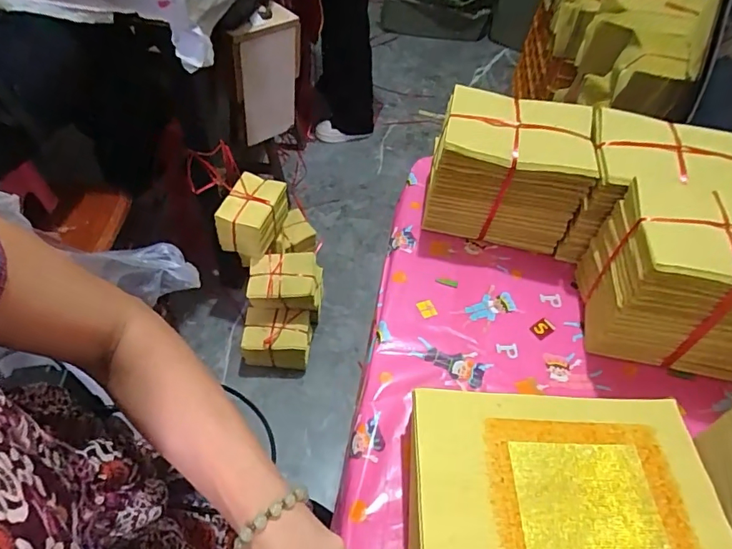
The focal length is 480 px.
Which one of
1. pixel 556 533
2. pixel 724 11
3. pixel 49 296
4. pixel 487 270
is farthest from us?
pixel 724 11

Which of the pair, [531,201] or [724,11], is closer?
[531,201]

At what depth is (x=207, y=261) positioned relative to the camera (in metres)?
1.494

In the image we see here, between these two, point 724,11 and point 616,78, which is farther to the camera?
point 616,78

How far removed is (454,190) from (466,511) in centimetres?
32.6

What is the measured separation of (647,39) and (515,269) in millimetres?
1117

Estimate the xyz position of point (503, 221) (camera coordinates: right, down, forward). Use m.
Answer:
(0.160, -0.062, 0.564)

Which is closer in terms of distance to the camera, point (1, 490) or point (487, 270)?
point (1, 490)

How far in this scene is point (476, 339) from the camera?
50.9 cm

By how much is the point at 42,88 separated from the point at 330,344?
35.61 inches

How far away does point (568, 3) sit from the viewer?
150.3 centimetres

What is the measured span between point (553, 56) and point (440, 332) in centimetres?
149.6

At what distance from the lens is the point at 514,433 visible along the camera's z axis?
395 mm

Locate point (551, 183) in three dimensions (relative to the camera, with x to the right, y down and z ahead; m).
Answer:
(0.194, -0.096, 0.506)

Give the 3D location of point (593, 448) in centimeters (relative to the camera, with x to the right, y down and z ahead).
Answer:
(18.5, 14.2, 39.5)

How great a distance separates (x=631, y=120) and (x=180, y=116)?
0.899 meters

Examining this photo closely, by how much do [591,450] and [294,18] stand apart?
113.6 cm

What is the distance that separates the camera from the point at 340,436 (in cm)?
119.0

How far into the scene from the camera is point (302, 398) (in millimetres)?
1235

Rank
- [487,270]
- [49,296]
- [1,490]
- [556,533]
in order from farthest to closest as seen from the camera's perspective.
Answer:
1. [487,270]
2. [556,533]
3. [49,296]
4. [1,490]

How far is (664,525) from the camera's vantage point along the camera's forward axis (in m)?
0.362

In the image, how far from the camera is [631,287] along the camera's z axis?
16.61 inches

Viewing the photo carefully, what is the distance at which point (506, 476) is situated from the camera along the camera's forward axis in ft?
1.223
